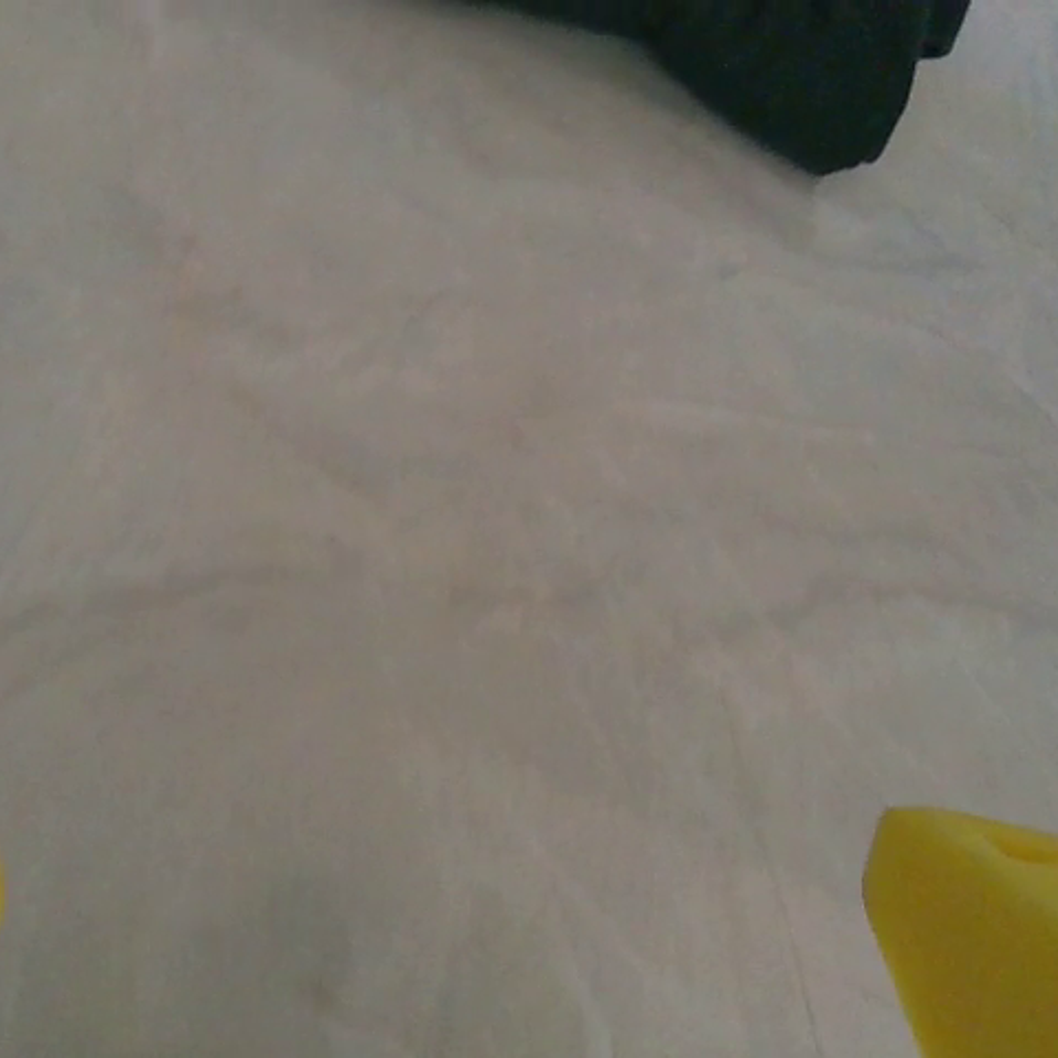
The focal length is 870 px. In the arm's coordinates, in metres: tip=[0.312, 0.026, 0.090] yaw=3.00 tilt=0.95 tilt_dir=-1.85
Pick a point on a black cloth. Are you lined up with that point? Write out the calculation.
Black cloth: pixel (805, 76)
Where the gripper would land if lowered vertically: (350, 909)
Offset right in the picture ≈ 0.120 m
Offset up in the picture ≈ 0.220 m
Picture right, in the arm's axes = (cos(yaw), sin(yaw)) = (cos(3.00), sin(3.00)) = (-0.990, 0.141)
Picture up, in the arm's axes = (-sin(yaw), cos(yaw)) = (-0.141, -0.990)
Move = offset right × picture right + offset up × picture up = 0.120 × (-0.990, 0.141) + 0.220 × (-0.141, -0.990) = (-0.150, -0.201) m
Target = tip + move = (0.312, 0.026) + (-0.150, -0.201) = (0.162, -0.175) m
Length of the move = √((-0.150)² + (-0.201)²) = 0.251 m
Lined up (within 0.02 m)? 0.251 ≥ 0.02, so no
